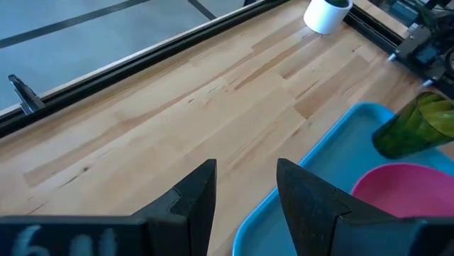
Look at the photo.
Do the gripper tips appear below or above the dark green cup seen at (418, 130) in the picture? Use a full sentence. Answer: In the picture, the gripper tips are below the dark green cup seen at (418, 130).
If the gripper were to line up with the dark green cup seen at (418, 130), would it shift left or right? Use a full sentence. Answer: With respect to the fingers, the dark green cup seen at (418, 130) is located on the right.
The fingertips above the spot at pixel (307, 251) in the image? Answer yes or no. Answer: Yes.
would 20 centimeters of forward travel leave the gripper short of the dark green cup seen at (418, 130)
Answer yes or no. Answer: Yes.
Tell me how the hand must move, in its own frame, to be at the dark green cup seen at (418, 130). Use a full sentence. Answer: Go 29.7 centimeters to the right, 7.1 centimeters down and 25.1 centimeters forward.
